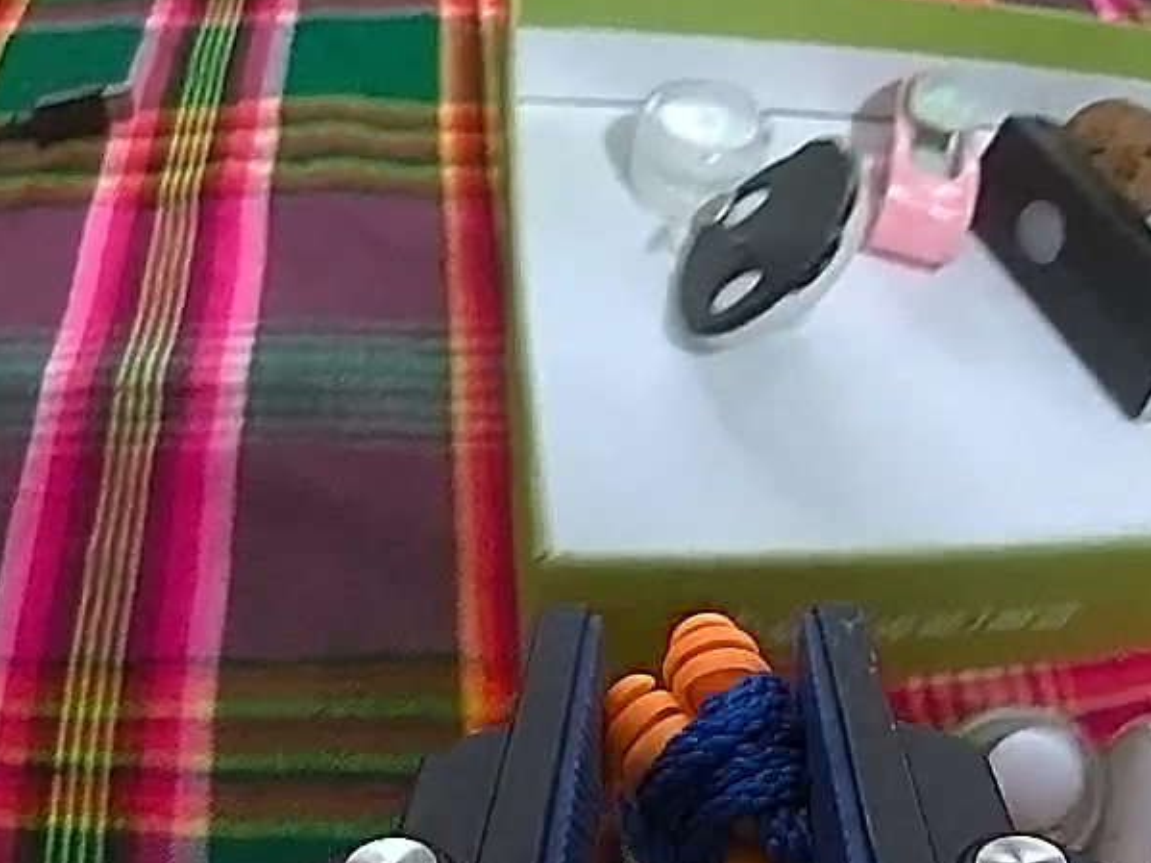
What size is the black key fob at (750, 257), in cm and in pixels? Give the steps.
True span ~ 3.9 cm
Edge pixels: (675, 308), (859, 185)
Span in the image = sqrt((859 - 675)**2 + (308 - 185)**2) = 221 px
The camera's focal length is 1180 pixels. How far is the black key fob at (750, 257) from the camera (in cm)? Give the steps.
Distance = focal length * true span / span in the image = 1180 * 3.9 / 221 = 20.8 cm
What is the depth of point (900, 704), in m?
0.173
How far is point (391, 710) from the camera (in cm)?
16.0
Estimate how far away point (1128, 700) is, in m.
0.178
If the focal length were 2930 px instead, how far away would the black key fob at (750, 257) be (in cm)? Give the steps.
Distance = focal length * true span / span in the image = 2930 * 3.9 / 221 = 51.7 cm
